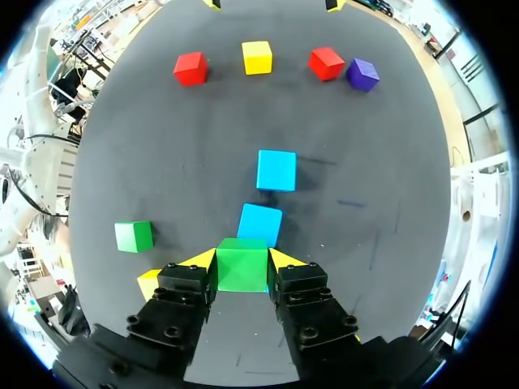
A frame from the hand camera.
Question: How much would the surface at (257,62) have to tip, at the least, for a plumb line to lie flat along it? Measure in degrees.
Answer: approx. 5°

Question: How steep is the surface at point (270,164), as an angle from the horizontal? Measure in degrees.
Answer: approx. 0°

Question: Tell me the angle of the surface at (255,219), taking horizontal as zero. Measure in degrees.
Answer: approx. 1°

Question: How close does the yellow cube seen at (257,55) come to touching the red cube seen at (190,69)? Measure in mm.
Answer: approx. 45 mm

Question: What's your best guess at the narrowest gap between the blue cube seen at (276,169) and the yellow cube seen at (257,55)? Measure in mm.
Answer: approx. 104 mm

